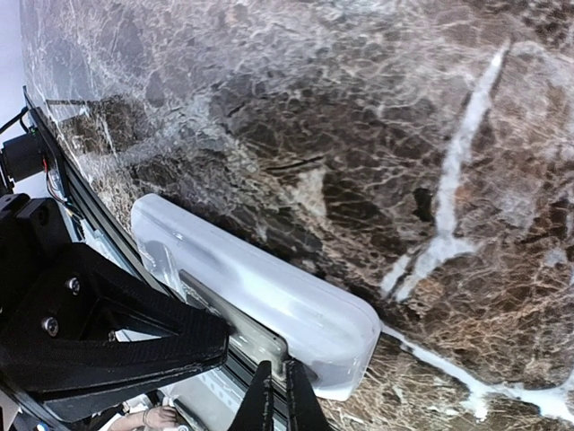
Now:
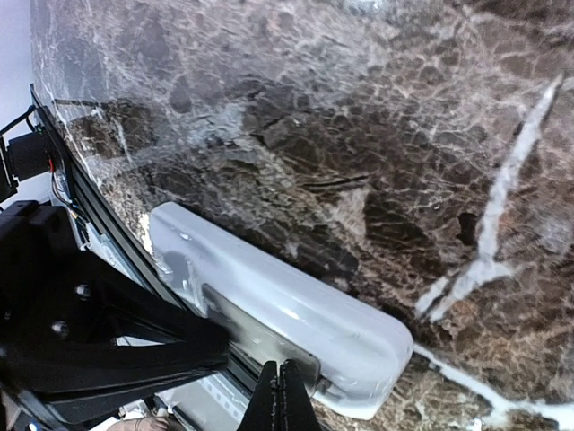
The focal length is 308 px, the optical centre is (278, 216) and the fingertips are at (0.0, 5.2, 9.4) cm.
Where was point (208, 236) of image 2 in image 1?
[185, 225]
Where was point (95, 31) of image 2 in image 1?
[78, 33]
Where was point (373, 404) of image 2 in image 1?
[347, 386]
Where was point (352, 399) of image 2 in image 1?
[326, 381]
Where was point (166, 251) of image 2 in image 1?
[147, 240]
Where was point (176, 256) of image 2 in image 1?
[156, 245]
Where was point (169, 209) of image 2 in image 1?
[149, 200]
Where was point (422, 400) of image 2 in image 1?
[399, 383]
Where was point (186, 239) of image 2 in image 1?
[165, 228]
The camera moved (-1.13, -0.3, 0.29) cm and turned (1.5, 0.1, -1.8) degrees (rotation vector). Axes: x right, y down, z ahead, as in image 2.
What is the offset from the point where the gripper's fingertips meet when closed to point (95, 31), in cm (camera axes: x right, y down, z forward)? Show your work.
Same point in image 1: (78, 33)
Lens distortion: too large to triangulate
Depth by eye ≈ 15.5 cm
Right of the camera ≈ -12.3 cm
Down from the camera ≈ -12.3 cm
From the fingertips = (right, down, depth) - fingertips = (-12.3, -12.3, 15.5) - (0.0, 5.2, 9.4) = (-12.3, -17.5, 6.1) cm
Between the fingers? no
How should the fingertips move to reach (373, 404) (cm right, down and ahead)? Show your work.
Same point in image 1: (347, 386)
Lens distortion: too large to triangulate
Depth by eye ≈ 8.4 cm
Right of the camera ≈ 3.1 cm
Down from the camera ≈ 6.1 cm
From the fingertips = (right, down, depth) - fingertips = (3.1, 6.1, 8.4) - (0.0, 5.2, 9.4) = (3.1, 0.9, -1.0) cm
Between the fingers? maybe
